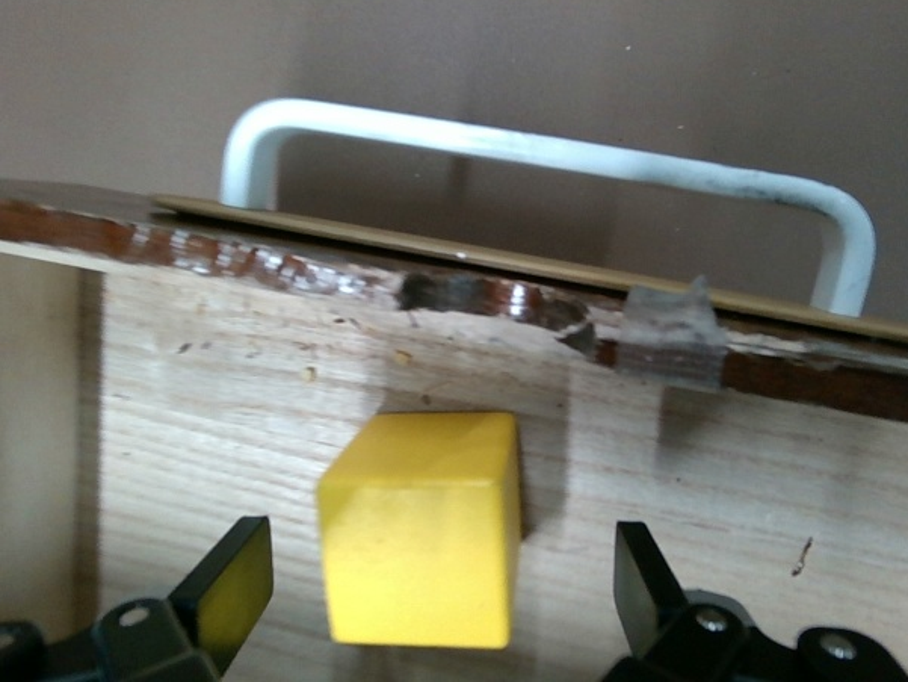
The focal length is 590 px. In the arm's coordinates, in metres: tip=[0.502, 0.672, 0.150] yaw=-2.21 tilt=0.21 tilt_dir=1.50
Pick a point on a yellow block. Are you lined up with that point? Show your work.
Yellow block: at (417, 499)
Going straight down, the gripper lands at: (448, 534)
Gap right in the picture: about -0.005 m
Gap up in the picture: about 0.018 m
Picture right, in the arm's axes = (cos(yaw), sin(yaw)) = (cos(-2.21), sin(-2.21)) = (-0.597, -0.803)
Picture up, in the arm's axes = (-sin(yaw), cos(yaw)) = (0.803, -0.597)
Move = gap right * picture right + gap up * picture up = -0.005 * (-0.597, -0.803) + 0.018 * (0.803, -0.597) = (0.017, -0.007) m
New position = tip + move = (0.502, 0.672) + (0.017, -0.007) = (0.519, 0.665) m
Length of the move = sqrt(0.017^2 + (-0.007)^2) = 0.018 m
Lined up (within 0.02 m)? 0.018 < 0.02, so yes
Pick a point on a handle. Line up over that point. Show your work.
Handle: at (257, 138)
Going straight down, the gripper lands at: (448, 534)
Gap right in the picture: about -0.051 m
Gap up in the picture: about 0.108 m
Picture right, in the arm's axes = (cos(yaw), sin(yaw)) = (cos(-2.21), sin(-2.21)) = (-0.597, -0.803)
Picture up, in the arm's axes = (-sin(yaw), cos(yaw)) = (0.803, -0.597)
Move = gap right * picture right + gap up * picture up = -0.051 * (-0.597, -0.803) + 0.108 * (0.803, -0.597) = (0.117, -0.024) m
New position = tip + move = (0.502, 0.672) + (0.117, -0.024) = (0.619, 0.648) m
Length of the move = sqrt(0.117^2 + (-0.024)^2) = 0.119 m
Lined up before moving (within 0.02 m)? 0.119 >= 0.02, so no
